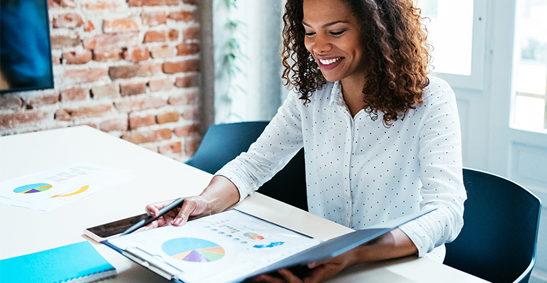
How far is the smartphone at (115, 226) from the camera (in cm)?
101.2
